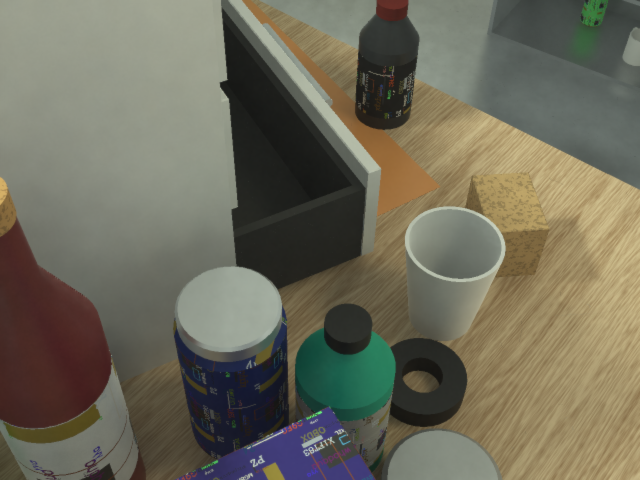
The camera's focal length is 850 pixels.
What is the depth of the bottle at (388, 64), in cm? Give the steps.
Actual size ≈ 5.6 cm
Opposite edges: (358, 62), (415, 66)
Size in pixels = √((415 − 358)² + (66 − 62)²) = 57 px
Depth = focal length × actual size ÷ size in pixels = 850 × 5.6 ÷ 57 = 83.5 cm
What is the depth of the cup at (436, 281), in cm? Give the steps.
Actual size ≈ 10.8 cm
Opposite edges: (414, 326), (471, 211)
Size in pixels = √((471 − 414)² + (326 − 211)²) = 128 px
Depth = focal length × actual size ÷ size in pixels = 850 × 10.8 ÷ 128 = 71.7 cm
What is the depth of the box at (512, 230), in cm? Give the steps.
Actual size ≈ 9.4 cm
Opposite edges: (491, 174), (528, 274)
Size in pixels = √((528 − 491)² + (274 − 174)²) = 107 px
Depth = focal length × actual size ÷ size in pixels = 850 × 9.4 ÷ 107 = 74.7 cm
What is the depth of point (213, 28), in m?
0.49
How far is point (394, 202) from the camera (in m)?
0.81
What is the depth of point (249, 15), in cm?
81.5
